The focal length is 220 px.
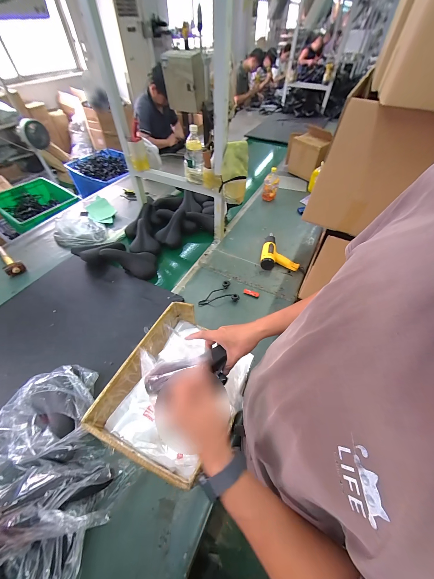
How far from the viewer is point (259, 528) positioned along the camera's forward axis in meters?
0.264

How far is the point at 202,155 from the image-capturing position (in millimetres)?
1031

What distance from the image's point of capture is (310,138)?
1.603m

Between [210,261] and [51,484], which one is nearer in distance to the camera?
[51,484]

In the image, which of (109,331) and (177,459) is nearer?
(177,459)

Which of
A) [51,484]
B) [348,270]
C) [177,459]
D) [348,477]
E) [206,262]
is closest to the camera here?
[348,477]

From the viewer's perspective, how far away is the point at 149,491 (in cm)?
58.9

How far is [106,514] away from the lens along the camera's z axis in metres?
0.441

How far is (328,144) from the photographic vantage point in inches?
63.27

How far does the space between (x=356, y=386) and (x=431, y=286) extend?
0.323ft

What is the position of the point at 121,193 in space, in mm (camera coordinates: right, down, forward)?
(-753, -758, 1751)

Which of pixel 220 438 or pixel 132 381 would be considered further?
pixel 132 381

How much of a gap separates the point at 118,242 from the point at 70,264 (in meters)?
0.297

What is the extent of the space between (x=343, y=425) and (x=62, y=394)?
691mm

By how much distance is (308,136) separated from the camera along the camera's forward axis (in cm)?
160.4

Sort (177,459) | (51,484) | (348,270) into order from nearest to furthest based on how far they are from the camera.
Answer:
(348,270) → (51,484) → (177,459)

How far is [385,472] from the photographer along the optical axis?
0.149m

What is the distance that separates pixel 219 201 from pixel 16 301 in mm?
1070

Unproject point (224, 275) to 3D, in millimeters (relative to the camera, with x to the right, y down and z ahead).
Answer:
(37, -68, 1117)

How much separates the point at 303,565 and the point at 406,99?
2.474 feet

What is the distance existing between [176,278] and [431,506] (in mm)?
1556

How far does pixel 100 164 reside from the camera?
2.169 m

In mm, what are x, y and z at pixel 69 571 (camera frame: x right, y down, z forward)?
(-301, 575, 433)
